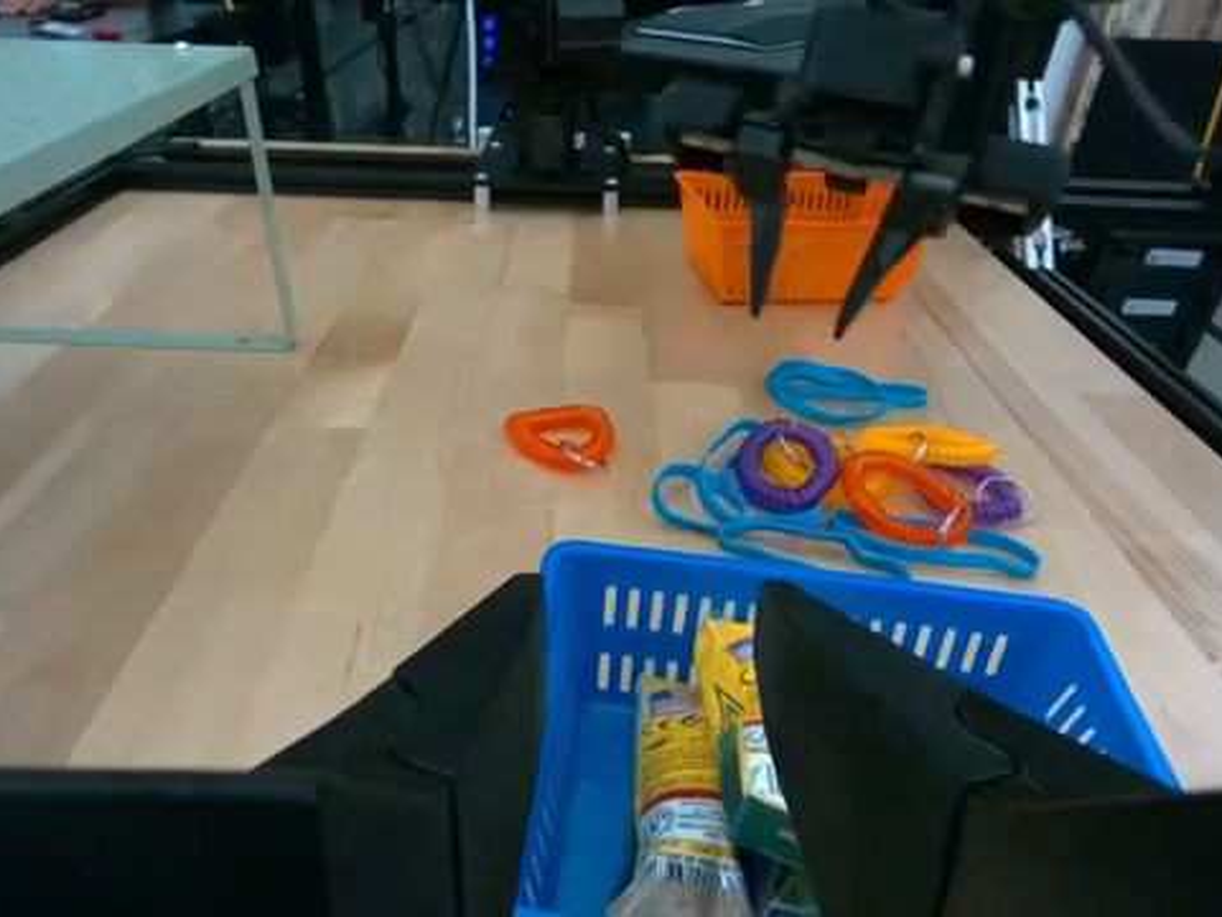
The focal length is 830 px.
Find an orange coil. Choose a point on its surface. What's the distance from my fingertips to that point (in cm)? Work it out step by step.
Where the fingertips would meet: pixel (643, 614), depth ≈ 11.0 cm
Orange coil: pixel (869, 462), depth ≈ 36.2 cm
Forward = object depth - fingertip depth = 36.2 - 11.0 = 25.2 cm
Right of the fingertips ≈ 12.3 cm
Down from the fingertips ≈ -2.2 cm
Total distance = sqrt(forward^2 + right^2 + down^2) = sqrt(25.2^2 + 12.3^2 + (-2.2)^2) = 28.1 cm
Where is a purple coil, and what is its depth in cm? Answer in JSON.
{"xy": [777, 497], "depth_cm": 34.9}
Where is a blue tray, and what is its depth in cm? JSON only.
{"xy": [630, 597], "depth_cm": 24.8}
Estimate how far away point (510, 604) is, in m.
0.096
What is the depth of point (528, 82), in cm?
65.5
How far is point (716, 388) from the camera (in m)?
0.434
